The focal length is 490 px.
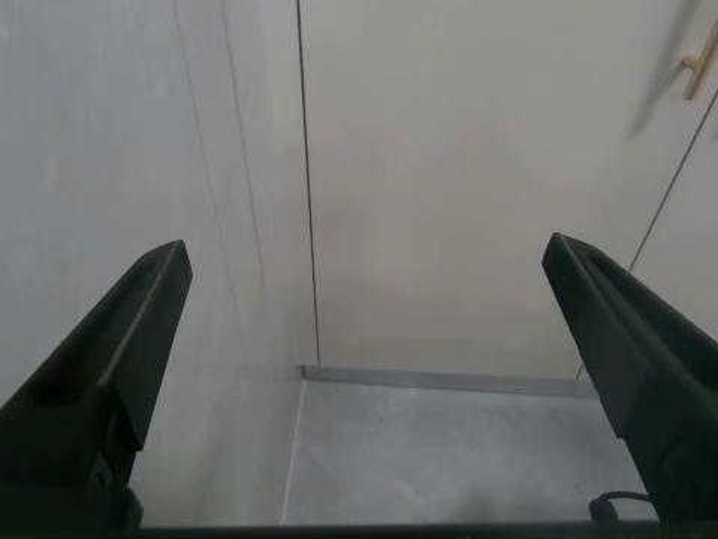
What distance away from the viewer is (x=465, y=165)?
0.51 m

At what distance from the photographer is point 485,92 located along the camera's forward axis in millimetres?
458

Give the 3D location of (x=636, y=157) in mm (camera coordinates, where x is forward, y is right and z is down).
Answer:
(498, 276, -111)

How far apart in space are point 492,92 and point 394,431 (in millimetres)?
545

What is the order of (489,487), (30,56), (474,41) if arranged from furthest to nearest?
1. (489,487)
2. (474,41)
3. (30,56)

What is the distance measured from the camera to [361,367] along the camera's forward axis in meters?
0.76

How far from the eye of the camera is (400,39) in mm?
433

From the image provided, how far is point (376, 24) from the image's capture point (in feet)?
1.40

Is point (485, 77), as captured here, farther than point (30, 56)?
Yes

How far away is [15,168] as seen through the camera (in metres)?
0.14

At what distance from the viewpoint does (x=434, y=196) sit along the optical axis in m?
0.54

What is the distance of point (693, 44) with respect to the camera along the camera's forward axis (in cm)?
43.3

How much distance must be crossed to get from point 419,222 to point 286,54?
0.758ft

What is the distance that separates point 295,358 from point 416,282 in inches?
9.59

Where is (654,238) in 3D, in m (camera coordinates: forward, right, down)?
(0.558, 0.329, -0.034)

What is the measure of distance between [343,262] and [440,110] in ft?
0.76

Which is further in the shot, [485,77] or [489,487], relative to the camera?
[489,487]

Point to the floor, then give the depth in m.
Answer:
(456, 448), 0.775 m
